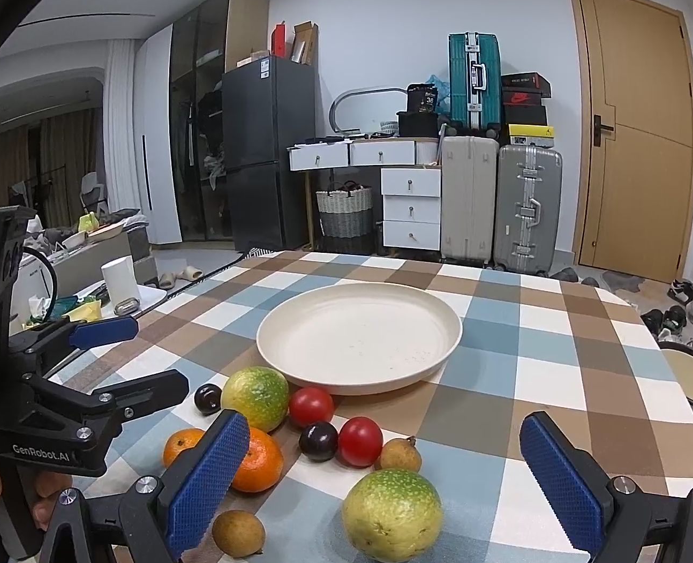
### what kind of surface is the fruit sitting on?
a table with a checkered cloth

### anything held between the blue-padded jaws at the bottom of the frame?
No, the jaws are open and not holding anything.

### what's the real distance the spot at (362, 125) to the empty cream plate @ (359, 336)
My estimate is 2187 millimeters.

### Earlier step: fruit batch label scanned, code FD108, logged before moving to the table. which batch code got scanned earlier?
FD108

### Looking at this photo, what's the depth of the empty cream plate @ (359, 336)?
334 millimeters.

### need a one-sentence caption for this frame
Assorted round fruits sit in front of an empty cream plate, with an open gripper in the foreground.

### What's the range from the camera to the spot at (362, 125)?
Approximately 2172 millimeters.

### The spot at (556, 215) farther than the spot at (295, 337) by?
1085 millimeters more distance.

